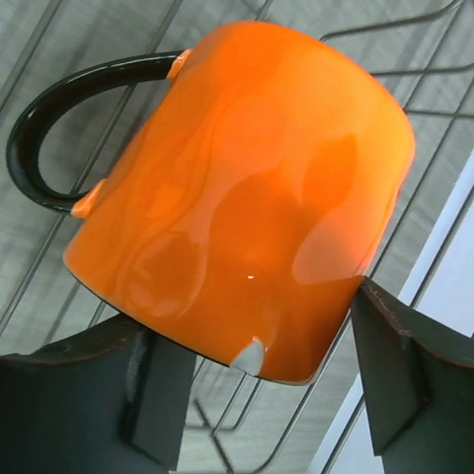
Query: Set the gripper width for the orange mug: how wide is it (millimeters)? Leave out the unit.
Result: 81
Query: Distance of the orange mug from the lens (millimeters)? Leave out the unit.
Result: 92
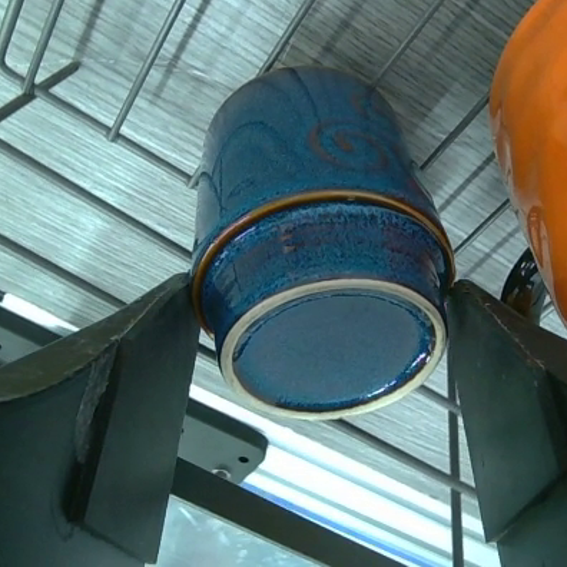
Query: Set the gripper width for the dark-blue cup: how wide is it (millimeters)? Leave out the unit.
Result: 61
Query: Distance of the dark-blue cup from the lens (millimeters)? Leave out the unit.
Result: 119
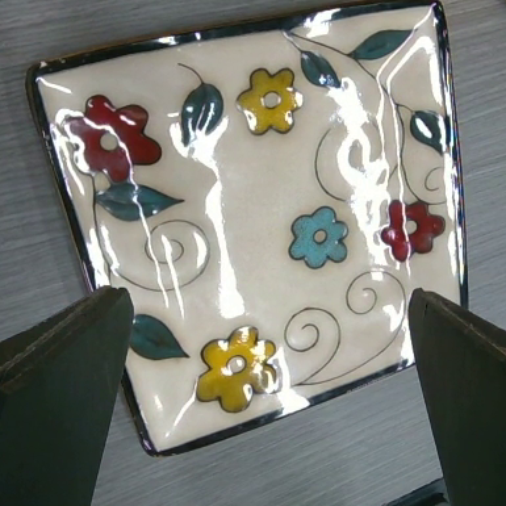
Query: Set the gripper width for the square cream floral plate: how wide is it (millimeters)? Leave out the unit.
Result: 212
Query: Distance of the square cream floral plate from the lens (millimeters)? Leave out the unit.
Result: 266
